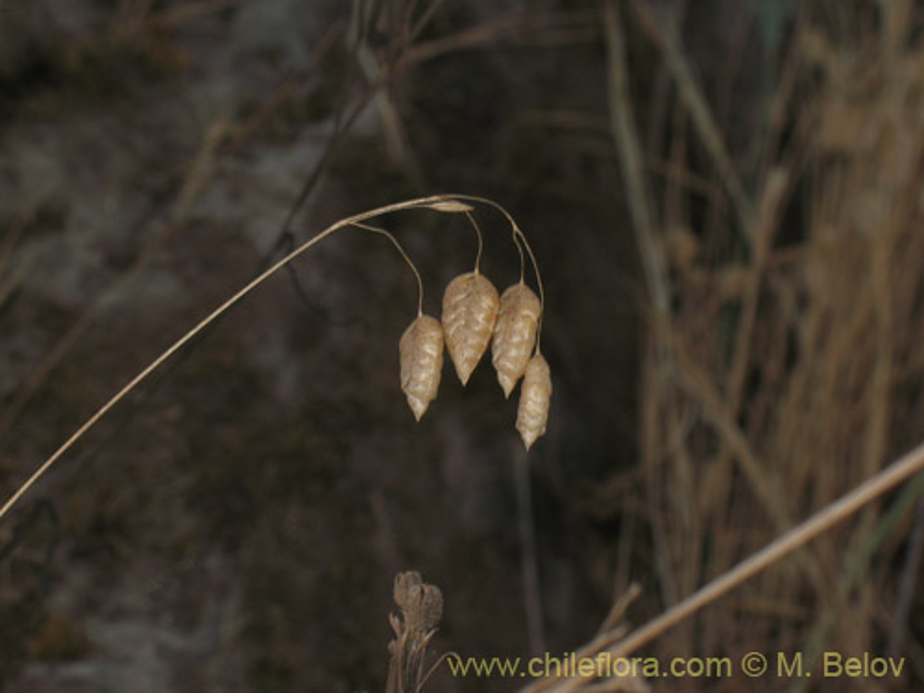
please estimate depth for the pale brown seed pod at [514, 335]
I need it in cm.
21.3 cm
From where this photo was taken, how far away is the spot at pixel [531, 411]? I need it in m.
0.213 m
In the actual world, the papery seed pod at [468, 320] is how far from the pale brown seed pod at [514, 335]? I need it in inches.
0.3 in
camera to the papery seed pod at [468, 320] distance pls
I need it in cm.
21.2 cm
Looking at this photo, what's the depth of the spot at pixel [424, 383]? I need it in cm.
21.5 cm
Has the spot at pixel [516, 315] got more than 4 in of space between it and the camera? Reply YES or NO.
YES
